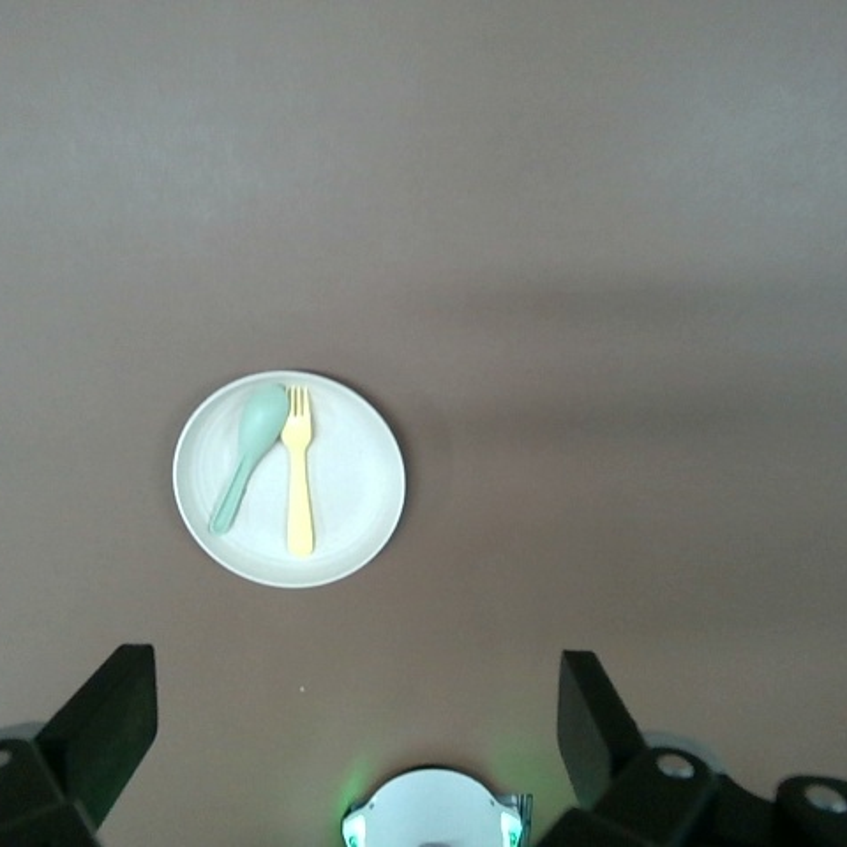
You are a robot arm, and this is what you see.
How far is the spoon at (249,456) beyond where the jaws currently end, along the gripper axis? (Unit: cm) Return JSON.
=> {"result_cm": 42.8}
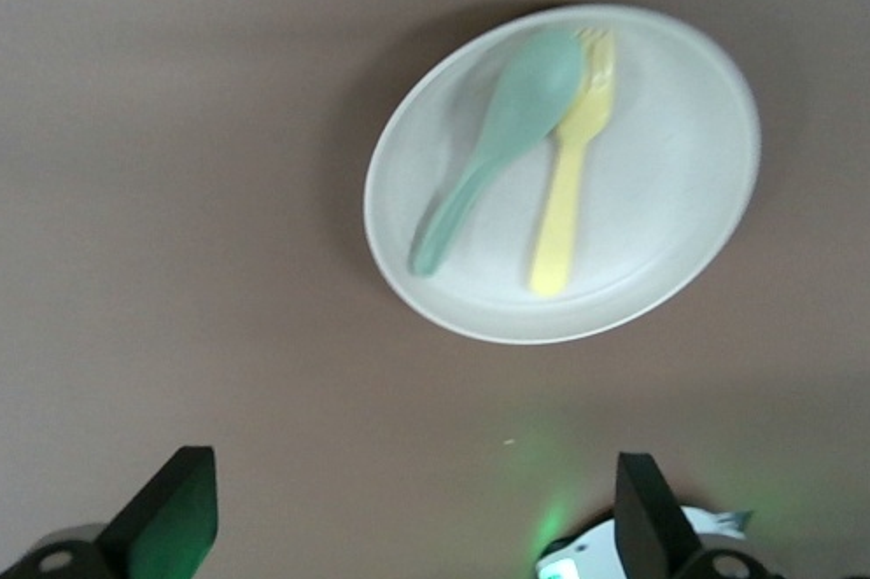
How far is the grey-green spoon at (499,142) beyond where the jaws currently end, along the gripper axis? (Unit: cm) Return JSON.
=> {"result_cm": 17.0}
